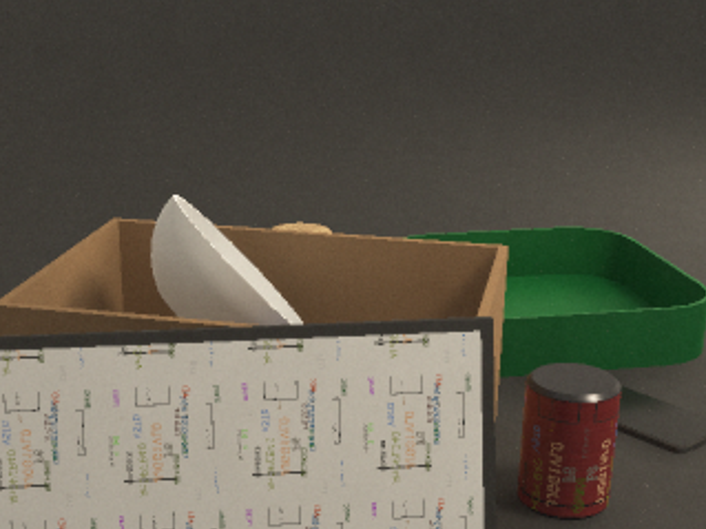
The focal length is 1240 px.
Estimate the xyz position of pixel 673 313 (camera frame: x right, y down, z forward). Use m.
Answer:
(0.330, 0.051, 1.300)

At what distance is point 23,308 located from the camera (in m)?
0.954

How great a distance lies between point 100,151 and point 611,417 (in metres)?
1.468

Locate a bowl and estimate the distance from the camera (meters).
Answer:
(209, 275), 0.978 meters

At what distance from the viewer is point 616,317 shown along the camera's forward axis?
1.287 m

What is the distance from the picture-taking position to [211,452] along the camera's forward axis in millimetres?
800

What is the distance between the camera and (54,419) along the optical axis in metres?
0.783

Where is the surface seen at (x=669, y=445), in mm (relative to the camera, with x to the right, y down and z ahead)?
(283, 163, 1119)

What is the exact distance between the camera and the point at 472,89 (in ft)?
9.513

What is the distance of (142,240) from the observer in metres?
1.194

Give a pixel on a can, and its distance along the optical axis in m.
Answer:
(567,441), 0.972 m

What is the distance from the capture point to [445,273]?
45.04 inches

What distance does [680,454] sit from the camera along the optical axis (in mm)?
1116
